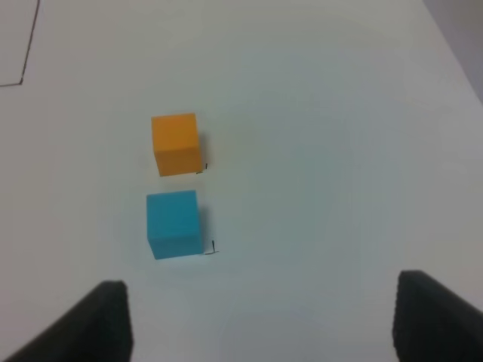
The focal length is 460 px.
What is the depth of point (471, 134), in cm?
46.3
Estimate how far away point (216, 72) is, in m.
0.51
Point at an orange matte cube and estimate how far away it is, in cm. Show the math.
Pixel: (175, 132)
Endpoints: (172, 116), (179, 173)
Size in the image = sqrt((179 - 172)**2 + (173 - 116)**2) = 57 px
Actual size ~ 5.4 cm
Distance from the camera = focal length * actual size / size in the image = 460 * 5.4 / 57 = 43.6 cm
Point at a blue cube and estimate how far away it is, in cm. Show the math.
Pixel: (173, 218)
Endpoints: (169, 193), (177, 255)
Size in the image = sqrt((177 - 169)**2 + (255 - 193)**2) = 63 px
Actual size ~ 5.3 cm
Distance from the camera = focal length * actual size / size in the image = 460 * 5.3 / 63 = 38.7 cm
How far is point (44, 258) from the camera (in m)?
0.39
